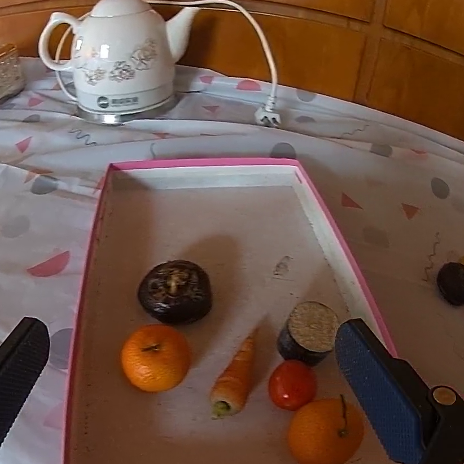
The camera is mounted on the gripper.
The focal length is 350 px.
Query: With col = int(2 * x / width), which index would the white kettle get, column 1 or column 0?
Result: column 0
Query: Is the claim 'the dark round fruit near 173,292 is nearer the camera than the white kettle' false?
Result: no
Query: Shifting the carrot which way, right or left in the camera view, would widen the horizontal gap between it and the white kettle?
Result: right
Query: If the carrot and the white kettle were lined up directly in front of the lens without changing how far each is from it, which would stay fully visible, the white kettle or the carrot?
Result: the carrot
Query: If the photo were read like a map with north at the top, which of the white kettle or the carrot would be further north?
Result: the white kettle
